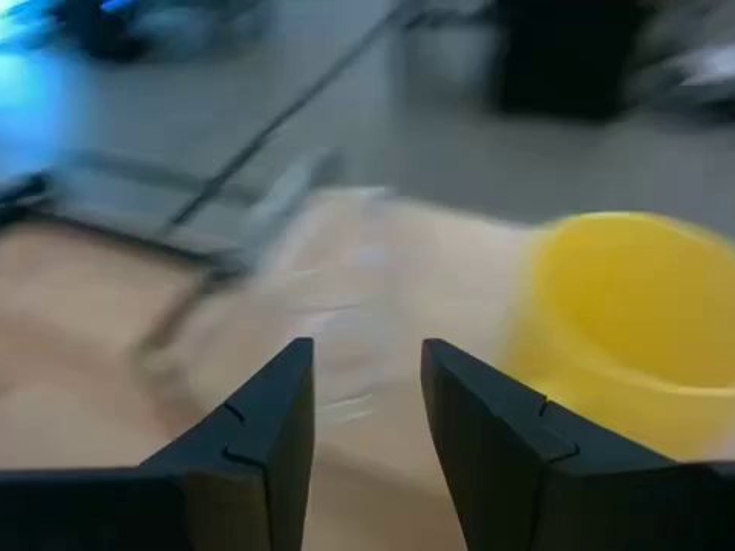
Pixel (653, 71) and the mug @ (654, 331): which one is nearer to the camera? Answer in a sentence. Pixel (653, 71) and the mug @ (654, 331) differ in depth, and the closer of them is the mug @ (654, 331).
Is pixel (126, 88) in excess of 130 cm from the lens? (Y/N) Y
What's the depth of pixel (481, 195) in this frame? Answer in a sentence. Pixel (481, 195) is at a depth of 204.6 cm.
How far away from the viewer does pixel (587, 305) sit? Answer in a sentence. The range from the camera to pixel (587, 305) is 21.2 cm.
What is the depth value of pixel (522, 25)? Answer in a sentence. The z-distance from the camera to pixel (522, 25) is 219.4 cm.
